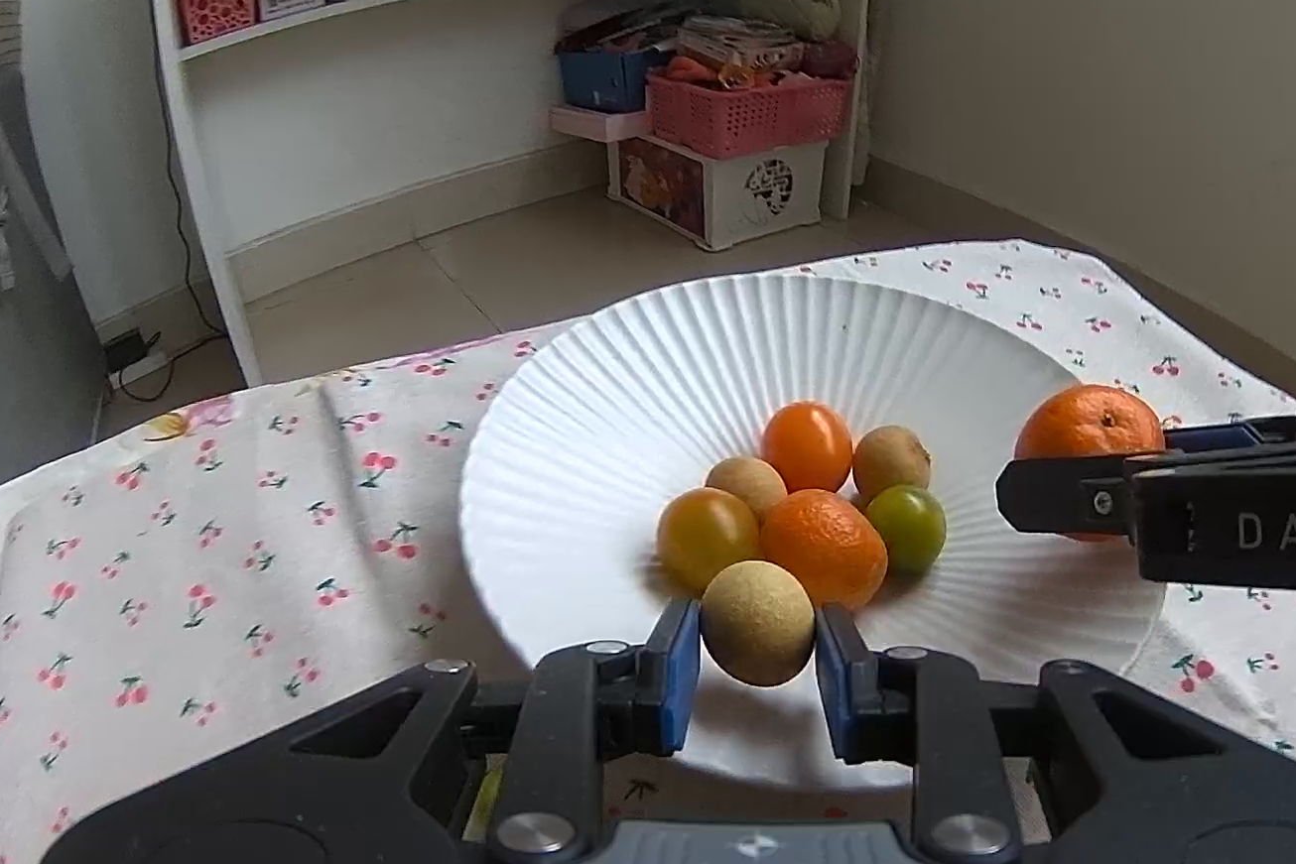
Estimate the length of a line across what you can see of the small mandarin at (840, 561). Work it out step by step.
True span ≈ 3.6 cm
Edge pixels: (778, 504), (875, 593)
Span in the image = √((875 - 778)² + (593 - 504)²) = 132 px
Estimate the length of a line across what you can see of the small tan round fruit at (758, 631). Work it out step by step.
True span ≈ 2.6 cm
Edge pixels: (755, 560), (762, 688)
Span in the image = √((762 - 755)² + (688 - 560)²) = 128 px
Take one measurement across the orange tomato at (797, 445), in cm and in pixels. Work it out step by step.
True span ≈ 3.0 cm
Edge pixels: (760, 445), (852, 447)
Span in the image = √((852 - 760)² + (447 - 445)²) = 92 px
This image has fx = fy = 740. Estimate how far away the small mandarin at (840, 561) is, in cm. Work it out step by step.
Distance from the camera = focal length · true span / span in the image = 740 · 3.6 / 132 = 20.2 cm
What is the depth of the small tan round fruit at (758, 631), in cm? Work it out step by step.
Distance from the camera = focal length · true span / span in the image = 740 · 2.6 / 128 = 15.0 cm
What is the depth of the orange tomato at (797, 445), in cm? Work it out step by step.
Distance from the camera = focal length · true span / span in the image = 740 · 3.0 / 92 = 24.1 cm
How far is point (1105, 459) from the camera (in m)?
0.15
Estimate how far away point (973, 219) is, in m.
1.15
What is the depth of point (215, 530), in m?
0.22
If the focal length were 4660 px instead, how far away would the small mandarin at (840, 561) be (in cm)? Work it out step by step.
Distance from the camera = focal length · true span / span in the image = 4660 · 3.6 / 132 = 127.1 cm
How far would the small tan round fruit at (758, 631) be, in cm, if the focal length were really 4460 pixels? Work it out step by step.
Distance from the camera = focal length · true span / span in the image = 4460 · 2.6 / 128 = 90.6 cm
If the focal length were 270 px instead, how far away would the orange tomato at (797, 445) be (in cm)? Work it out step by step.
Distance from the camera = focal length · true span / span in the image = 270 · 3.0 / 92 = 8.8 cm
